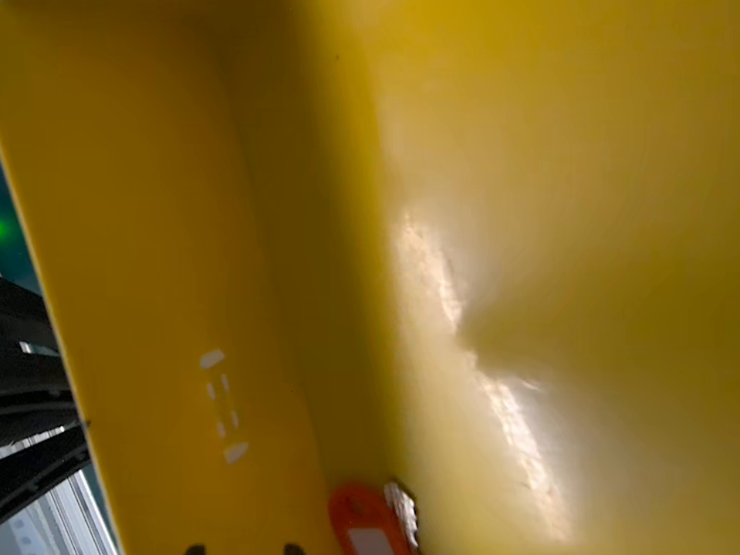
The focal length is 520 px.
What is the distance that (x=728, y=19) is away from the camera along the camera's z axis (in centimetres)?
9.7

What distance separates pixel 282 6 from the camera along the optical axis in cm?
12.0

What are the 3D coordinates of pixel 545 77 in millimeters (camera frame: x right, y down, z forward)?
(29, -33, 108)

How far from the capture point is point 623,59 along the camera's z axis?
0.103 metres

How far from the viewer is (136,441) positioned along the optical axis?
0.308 ft

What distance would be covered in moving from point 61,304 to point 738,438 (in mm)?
120

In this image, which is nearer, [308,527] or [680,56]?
[680,56]

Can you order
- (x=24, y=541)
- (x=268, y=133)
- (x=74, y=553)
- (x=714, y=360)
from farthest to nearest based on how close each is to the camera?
(x=24, y=541) > (x=74, y=553) > (x=268, y=133) > (x=714, y=360)

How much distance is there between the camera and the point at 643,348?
11.1 centimetres

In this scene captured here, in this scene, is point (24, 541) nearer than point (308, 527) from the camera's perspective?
No

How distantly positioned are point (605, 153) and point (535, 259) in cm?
2.1

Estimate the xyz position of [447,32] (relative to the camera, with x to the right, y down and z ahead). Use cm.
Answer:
(1.3, -4.5, 11.2)

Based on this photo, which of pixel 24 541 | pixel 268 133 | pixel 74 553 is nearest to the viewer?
pixel 268 133

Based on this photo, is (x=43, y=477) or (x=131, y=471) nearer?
(x=131, y=471)

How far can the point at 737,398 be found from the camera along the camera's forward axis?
0.107m

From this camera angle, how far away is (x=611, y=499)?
11.9 centimetres

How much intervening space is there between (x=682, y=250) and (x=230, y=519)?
9.8 centimetres

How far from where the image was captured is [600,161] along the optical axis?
10.7 cm

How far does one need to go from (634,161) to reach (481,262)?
0.030 meters

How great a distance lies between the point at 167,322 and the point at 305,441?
0.185 ft

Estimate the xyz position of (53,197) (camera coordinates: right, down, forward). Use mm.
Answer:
(-58, -14, 85)

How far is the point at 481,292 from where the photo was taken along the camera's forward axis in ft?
0.396

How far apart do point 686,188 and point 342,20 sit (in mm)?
70
